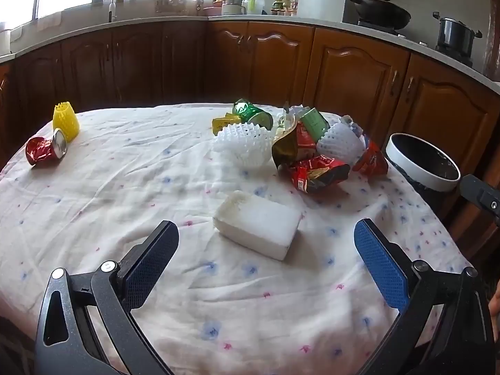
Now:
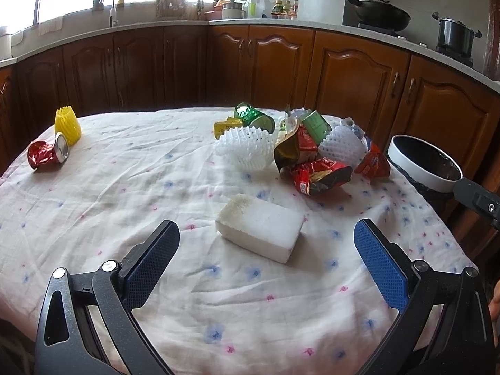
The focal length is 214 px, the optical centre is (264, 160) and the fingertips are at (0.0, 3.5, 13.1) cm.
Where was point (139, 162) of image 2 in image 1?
[137, 158]
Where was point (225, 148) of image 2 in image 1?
[223, 144]
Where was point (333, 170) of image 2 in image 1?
[331, 167]
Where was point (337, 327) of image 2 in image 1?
[334, 325]
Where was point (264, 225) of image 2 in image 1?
[262, 222]
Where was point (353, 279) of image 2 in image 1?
[350, 276]
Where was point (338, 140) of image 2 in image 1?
[336, 138]
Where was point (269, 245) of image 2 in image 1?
[266, 242]
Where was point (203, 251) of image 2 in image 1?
[200, 248]
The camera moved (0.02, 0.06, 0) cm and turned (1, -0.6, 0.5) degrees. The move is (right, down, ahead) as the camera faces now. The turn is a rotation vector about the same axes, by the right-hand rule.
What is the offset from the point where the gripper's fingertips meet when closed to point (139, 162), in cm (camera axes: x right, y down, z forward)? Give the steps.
Same point in image 1: (137, 158)
Lens distortion: too large to triangulate
Depth by eye ≈ 29.8 cm
Right of the camera ≈ -20.0 cm
Down from the camera ≈ 0.4 cm
From the fingertips = (right, down, depth) − fingertips = (-20.0, 0.4, 29.8) − (0.0, 3.5, 13.1) = (-20.0, -3.1, 16.7) cm
Would the fingertips close on that exact spot? no
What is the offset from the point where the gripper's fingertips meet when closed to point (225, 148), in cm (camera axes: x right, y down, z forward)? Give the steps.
Same point in image 1: (223, 144)
Lens distortion: small
With the camera's turn undone = (223, 144) rotated by (-1, 0.6, -0.5) degrees = (225, 148)
Disparity in x = 225 − 225 = 0 px, too small to triangulate
Depth by eye ≈ 28.6 cm
Right of the camera = (x − centre x) × depth ÷ focal length = (225 − 264) × 28.6 ÷ 214 = -5.2 cm
Down from the camera = (y − centre y) × depth ÷ focal length = (148 − 160) × 28.6 ÷ 214 = -1.6 cm
From the fingertips = (right, down, depth) − fingertips = (-5.2, -1.6, 28.6) − (0.0, 3.5, 13.1) = (-5.2, -5.1, 15.5) cm
Would the fingertips close on that exact spot? no
